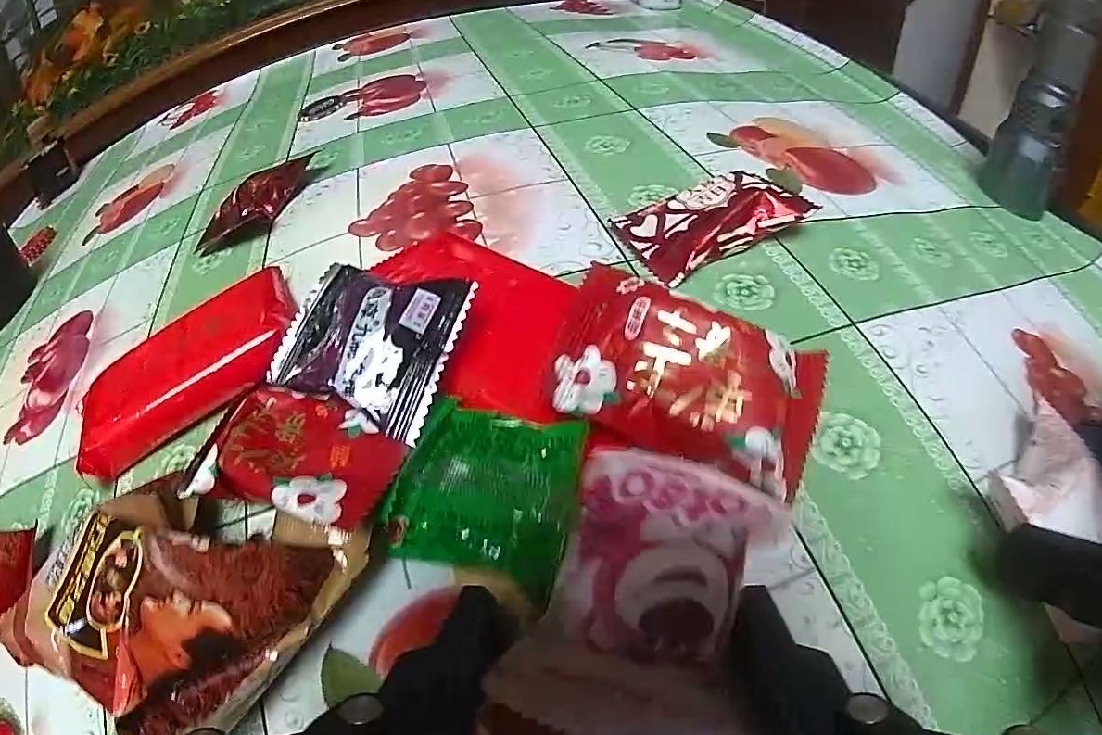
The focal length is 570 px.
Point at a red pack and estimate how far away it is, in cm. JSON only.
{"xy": [689, 381], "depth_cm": 13.7}
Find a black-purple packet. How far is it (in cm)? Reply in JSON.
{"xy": [374, 343], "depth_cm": 13.8}
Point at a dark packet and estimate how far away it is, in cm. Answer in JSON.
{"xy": [261, 196], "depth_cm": 22.0}
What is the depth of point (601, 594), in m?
0.109
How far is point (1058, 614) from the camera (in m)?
0.122
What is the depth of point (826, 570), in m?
0.134
